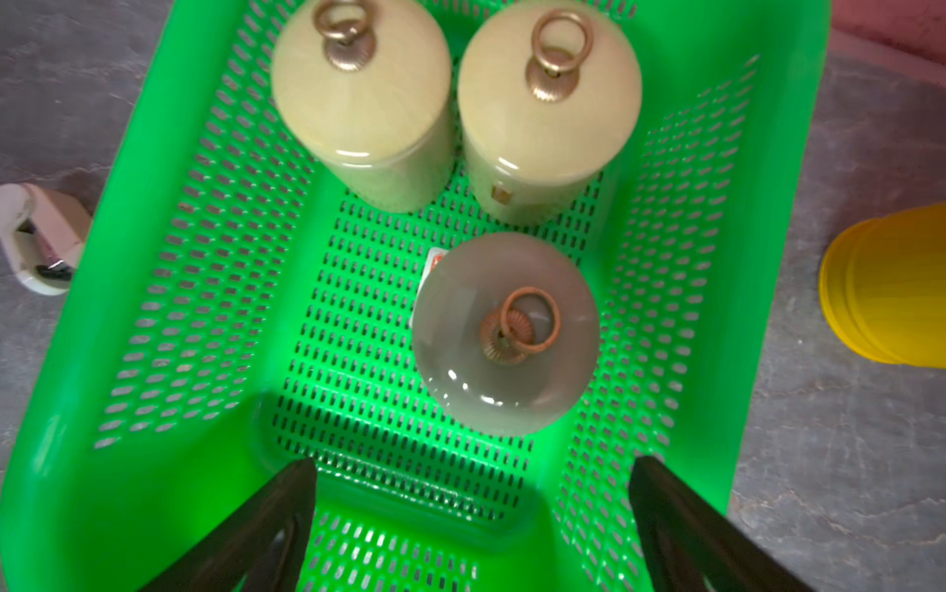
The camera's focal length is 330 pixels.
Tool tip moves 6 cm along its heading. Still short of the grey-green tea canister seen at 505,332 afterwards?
nope

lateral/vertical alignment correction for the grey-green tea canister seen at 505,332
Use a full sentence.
The planar move that aligns the end effector with the grey-green tea canister seen at 505,332 is 1.4 cm right and 1.6 cm up.

